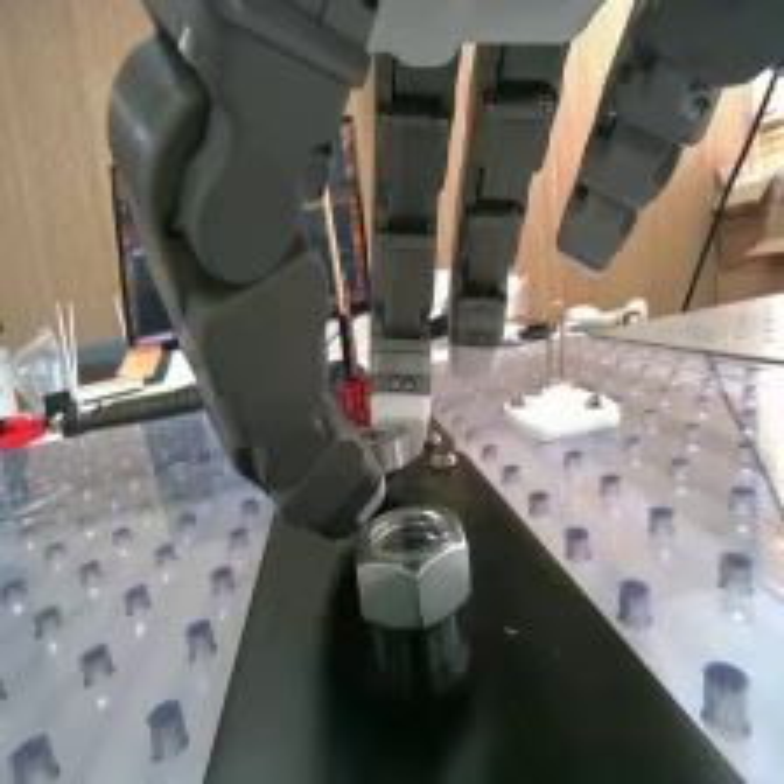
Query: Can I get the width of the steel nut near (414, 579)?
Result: about 0.7 in
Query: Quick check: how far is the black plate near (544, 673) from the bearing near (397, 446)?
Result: about 2.9 in
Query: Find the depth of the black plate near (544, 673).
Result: about 3.1 in
